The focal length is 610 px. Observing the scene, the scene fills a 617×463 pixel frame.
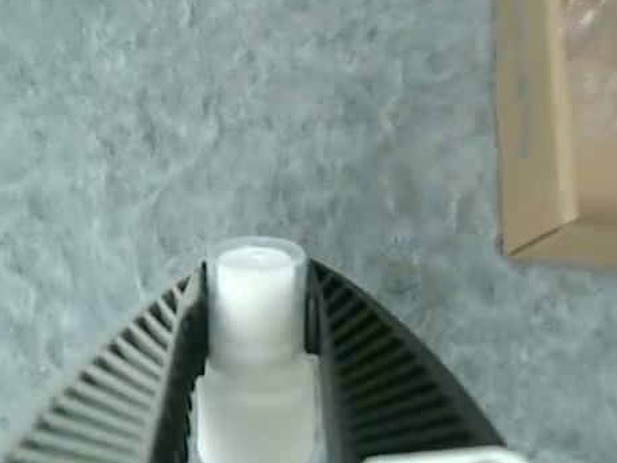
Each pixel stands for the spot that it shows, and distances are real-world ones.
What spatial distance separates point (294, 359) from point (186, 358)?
0.028 meters

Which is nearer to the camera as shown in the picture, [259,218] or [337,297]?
[337,297]

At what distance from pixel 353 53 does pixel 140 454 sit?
20.6 centimetres

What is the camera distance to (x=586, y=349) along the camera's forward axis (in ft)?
0.753

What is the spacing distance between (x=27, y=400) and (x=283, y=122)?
139 millimetres

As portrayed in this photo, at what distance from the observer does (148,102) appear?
244mm

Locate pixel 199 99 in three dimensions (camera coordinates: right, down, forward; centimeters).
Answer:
(-4.4, -5.4, 24.6)

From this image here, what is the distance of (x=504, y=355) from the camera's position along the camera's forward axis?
8.94 inches

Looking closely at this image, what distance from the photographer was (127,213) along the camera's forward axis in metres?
0.232

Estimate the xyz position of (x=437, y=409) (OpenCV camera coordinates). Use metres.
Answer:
(0.019, 0.026, 0.092)

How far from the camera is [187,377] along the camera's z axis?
0.106 m

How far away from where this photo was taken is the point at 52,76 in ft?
0.804

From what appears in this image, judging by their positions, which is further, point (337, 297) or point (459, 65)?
point (459, 65)

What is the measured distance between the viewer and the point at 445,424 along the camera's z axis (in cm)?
8.9

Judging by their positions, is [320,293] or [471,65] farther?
[471,65]

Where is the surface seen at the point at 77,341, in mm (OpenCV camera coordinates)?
(-83, 40, 219)

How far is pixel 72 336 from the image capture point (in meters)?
0.219

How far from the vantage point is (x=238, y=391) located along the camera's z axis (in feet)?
0.415

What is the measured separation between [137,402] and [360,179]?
162 mm

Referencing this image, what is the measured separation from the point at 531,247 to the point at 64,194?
0.574 feet

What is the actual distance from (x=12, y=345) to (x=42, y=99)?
97mm
